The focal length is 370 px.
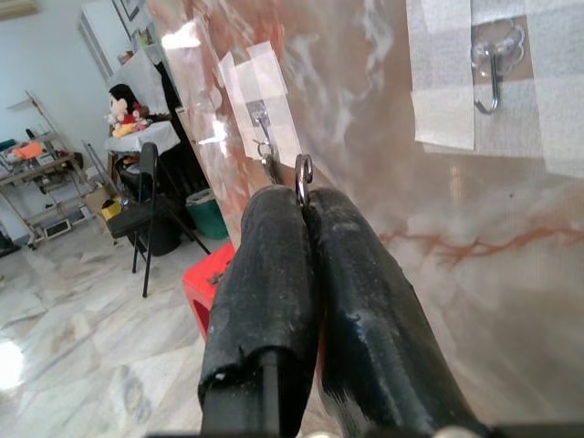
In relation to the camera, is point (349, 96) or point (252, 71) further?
point (252, 71)

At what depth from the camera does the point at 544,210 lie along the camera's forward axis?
0.541ft

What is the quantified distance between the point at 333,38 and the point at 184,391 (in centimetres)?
133.4

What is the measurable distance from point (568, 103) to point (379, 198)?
13.0cm

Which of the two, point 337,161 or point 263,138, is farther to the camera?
point 263,138

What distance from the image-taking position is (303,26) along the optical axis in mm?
254

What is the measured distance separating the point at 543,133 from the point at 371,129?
0.103 m

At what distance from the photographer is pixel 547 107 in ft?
0.484

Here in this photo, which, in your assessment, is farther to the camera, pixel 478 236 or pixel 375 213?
pixel 375 213

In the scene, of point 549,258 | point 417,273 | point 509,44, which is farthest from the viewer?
point 417,273

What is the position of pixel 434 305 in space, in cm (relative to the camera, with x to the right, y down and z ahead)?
(10.1, 6.3, 25.2)

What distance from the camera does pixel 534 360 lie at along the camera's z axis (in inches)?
7.88

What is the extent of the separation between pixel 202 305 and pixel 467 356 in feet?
3.062

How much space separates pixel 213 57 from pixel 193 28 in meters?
0.044

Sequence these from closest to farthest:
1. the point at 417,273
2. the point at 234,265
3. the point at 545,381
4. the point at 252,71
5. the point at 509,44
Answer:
the point at 234,265 < the point at 509,44 < the point at 545,381 < the point at 417,273 < the point at 252,71

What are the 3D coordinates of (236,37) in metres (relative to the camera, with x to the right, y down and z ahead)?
(-0.046, -0.156, 0.321)

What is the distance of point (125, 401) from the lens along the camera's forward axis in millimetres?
1319

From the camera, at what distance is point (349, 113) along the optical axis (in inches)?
9.85

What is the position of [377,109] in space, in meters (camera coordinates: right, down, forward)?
(0.055, -0.066, 0.227)

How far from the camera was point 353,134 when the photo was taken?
0.255 m

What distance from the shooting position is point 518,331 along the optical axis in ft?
0.660

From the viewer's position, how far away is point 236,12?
1.002ft

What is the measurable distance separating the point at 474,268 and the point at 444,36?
5.01 inches
